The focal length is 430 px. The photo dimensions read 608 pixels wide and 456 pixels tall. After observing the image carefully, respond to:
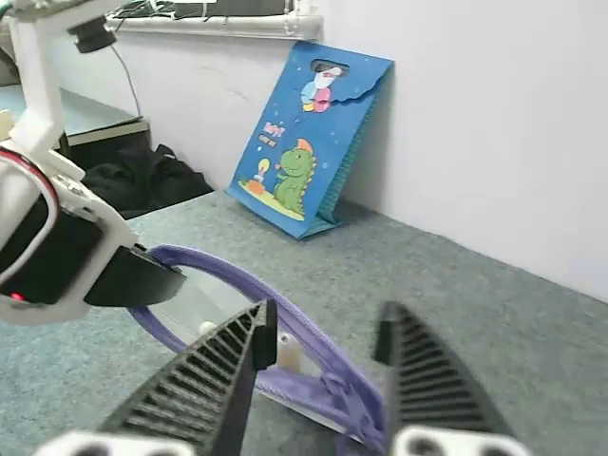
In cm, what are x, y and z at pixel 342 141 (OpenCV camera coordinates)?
(3.9, -11.8, 57.6)

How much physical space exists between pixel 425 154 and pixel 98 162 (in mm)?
958

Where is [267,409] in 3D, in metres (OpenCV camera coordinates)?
(-0.038, 0.148, 0.351)

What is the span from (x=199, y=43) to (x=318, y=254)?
582 millimetres

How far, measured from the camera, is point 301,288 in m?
0.495

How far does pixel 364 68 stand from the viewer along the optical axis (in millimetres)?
576

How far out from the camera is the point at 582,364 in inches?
15.27

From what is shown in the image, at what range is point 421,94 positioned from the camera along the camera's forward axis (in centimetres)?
54.2

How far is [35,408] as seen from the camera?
358 millimetres

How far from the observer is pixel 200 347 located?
0.105 meters

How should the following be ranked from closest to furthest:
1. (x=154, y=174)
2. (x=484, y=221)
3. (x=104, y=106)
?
(x=484, y=221) → (x=154, y=174) → (x=104, y=106)

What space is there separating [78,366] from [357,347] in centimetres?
26.1

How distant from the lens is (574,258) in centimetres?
47.4

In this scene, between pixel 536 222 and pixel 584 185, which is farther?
pixel 536 222

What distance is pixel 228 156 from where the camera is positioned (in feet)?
3.080

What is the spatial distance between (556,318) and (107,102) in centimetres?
140.1

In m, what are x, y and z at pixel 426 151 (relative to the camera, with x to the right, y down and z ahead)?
(0.148, -0.101, 0.564)

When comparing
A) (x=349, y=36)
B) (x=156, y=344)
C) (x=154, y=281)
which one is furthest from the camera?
(x=349, y=36)

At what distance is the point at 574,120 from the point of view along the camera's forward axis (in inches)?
16.90

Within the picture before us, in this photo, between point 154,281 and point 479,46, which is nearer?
point 154,281

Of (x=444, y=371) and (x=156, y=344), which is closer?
(x=444, y=371)

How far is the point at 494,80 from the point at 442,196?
0.156 meters

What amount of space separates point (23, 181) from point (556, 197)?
482 millimetres
